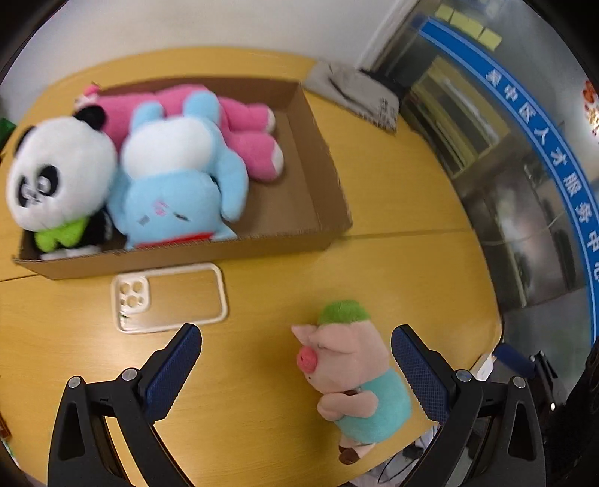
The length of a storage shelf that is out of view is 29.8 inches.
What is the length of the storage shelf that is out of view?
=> 29.8 inches
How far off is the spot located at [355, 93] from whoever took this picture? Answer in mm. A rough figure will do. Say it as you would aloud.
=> Five hundred twenty-nine millimetres.
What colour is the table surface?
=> The table surface is yellow, with a light wood tone.
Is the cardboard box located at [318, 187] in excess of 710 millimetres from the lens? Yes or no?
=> No.
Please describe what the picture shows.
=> A two-fingered gripper is positioned above a table holding a plush pig, a clear phone case, a folded grey item and a cardboard box of plush toys.
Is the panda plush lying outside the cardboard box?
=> No, it is inside the box.
